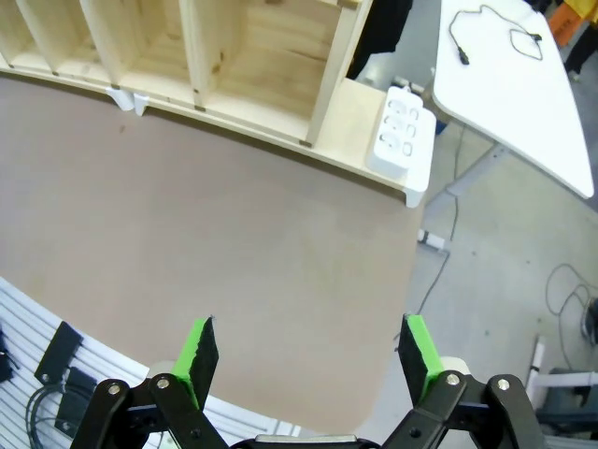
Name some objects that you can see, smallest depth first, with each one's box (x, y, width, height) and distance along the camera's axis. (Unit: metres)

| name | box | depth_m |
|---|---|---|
| wooden shelf | [17, 0, 92, 85] | 0.459 |
| wooden shelf | [81, 0, 113, 108] | 0.527 |
| white power strip | [366, 87, 68, 92] | 0.536 |
| wooden shelf | [190, 0, 151, 140] | 0.571 |
| white table | [426, 0, 168, 216] | 0.798 |
| black cable | [448, 4, 96, 61] | 0.982 |
| black cable | [545, 263, 53, 106] | 1.696 |

